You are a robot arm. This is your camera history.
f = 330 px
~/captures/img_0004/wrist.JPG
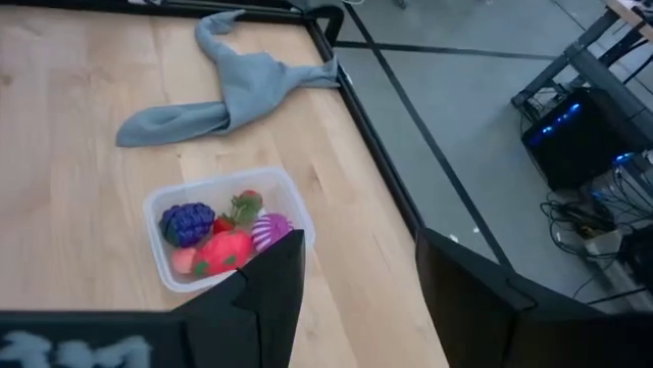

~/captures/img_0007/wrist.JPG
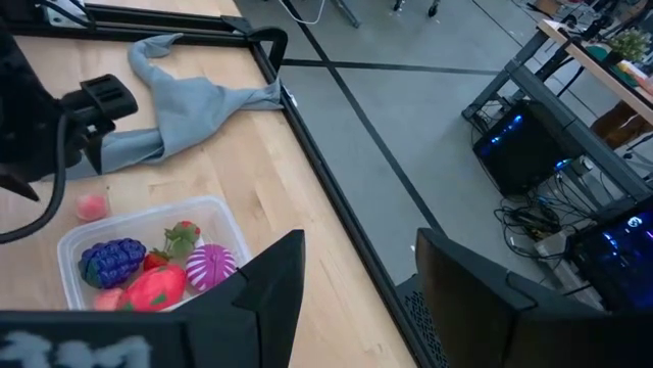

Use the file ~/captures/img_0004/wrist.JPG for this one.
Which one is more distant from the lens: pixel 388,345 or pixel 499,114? Pixel 499,114.
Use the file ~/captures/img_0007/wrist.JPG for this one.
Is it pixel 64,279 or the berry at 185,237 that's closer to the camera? Pixel 64,279.
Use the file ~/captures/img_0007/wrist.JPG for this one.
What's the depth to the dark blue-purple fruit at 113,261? 0.33 meters.
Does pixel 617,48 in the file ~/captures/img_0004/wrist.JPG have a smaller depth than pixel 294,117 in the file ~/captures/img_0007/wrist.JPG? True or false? False.
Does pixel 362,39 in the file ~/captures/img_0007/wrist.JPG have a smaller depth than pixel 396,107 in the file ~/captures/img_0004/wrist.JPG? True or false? False.
